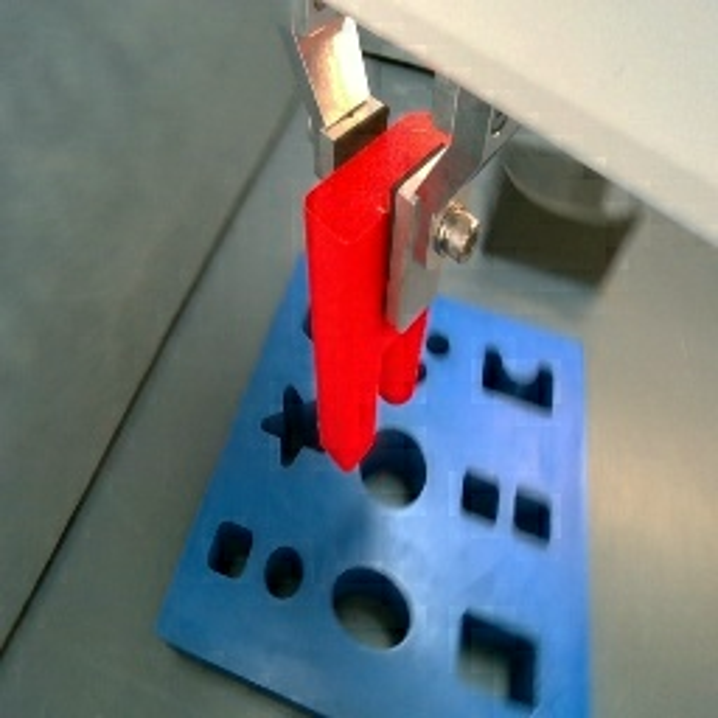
point [77, 335] depth ... 315mm
nearer to lens (point [349, 506] / point [559, 321]) ... Point [349, 506]
depth to point [329, 343] ... 142mm
depth of point [587, 262] ... 407mm
